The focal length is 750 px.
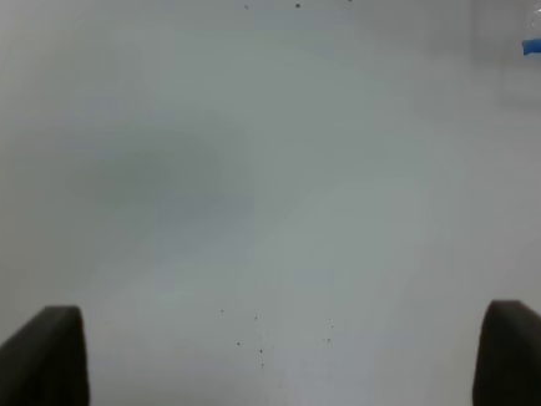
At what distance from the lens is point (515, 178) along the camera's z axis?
414 mm

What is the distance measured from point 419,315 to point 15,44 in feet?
0.903

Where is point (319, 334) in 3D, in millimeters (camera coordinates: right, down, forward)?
(24, 63, 369)

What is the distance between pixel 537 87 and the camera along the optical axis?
0.443 m

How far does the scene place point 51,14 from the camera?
45.2 centimetres

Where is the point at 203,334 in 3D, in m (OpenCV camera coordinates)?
(-0.032, 0.063, 0.366)

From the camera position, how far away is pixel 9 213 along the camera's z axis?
0.390 metres

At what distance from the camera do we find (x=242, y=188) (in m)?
0.403

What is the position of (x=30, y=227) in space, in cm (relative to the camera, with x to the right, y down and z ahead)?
(-12.3, 1.2, 38.7)

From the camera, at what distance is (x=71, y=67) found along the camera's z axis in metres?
0.435

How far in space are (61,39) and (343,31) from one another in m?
0.168

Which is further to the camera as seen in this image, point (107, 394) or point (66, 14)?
point (66, 14)

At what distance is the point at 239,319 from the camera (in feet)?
1.215

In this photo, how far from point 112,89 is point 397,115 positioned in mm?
163

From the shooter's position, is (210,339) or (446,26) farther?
(446,26)

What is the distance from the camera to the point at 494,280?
38.6 centimetres

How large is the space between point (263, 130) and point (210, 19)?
8.6 centimetres

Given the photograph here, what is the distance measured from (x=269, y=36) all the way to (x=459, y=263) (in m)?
0.174

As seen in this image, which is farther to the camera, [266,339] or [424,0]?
[424,0]

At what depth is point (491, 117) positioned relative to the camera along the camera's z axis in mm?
432

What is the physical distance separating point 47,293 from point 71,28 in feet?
0.549
